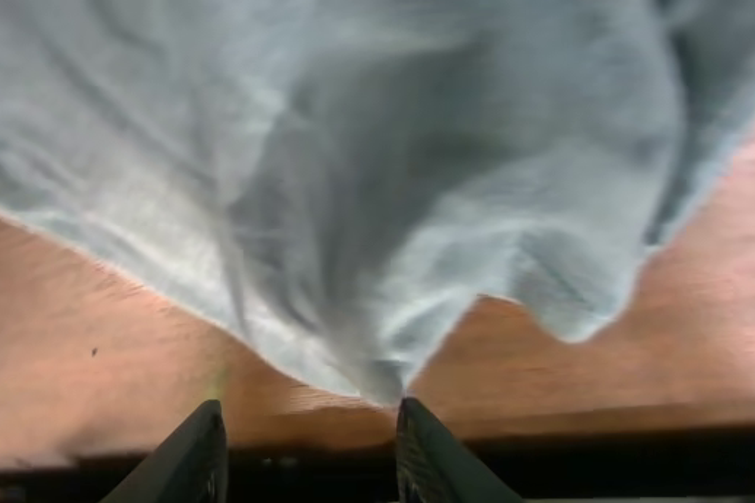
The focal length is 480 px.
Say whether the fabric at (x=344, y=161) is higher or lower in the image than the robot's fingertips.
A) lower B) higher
B
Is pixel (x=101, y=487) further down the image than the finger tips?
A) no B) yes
B
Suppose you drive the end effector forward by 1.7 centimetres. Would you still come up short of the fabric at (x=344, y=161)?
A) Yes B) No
A
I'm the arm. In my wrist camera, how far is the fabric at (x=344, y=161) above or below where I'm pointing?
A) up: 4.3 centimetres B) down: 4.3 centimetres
A
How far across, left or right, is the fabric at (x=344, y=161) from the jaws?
right: 0.8 centimetres
